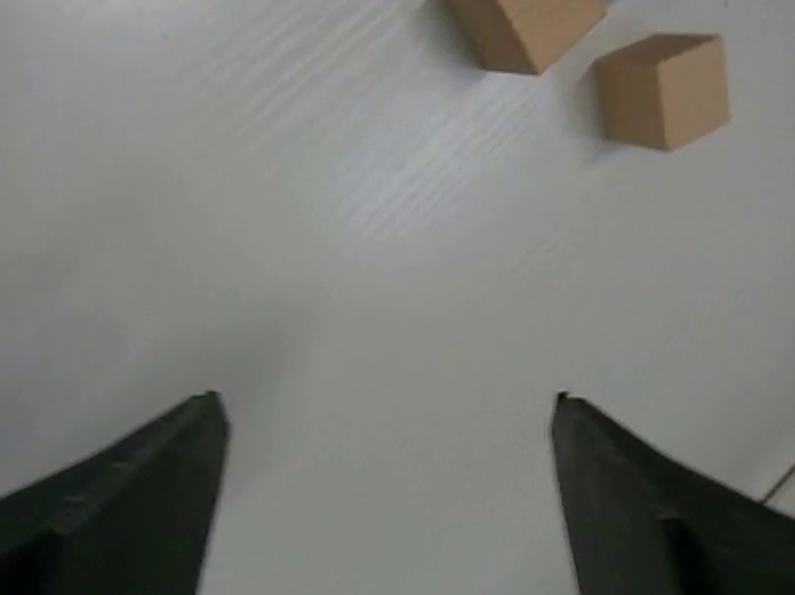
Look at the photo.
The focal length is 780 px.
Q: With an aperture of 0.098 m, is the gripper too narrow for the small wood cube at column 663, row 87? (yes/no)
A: No.
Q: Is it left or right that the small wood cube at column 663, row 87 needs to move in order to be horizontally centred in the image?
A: Left.
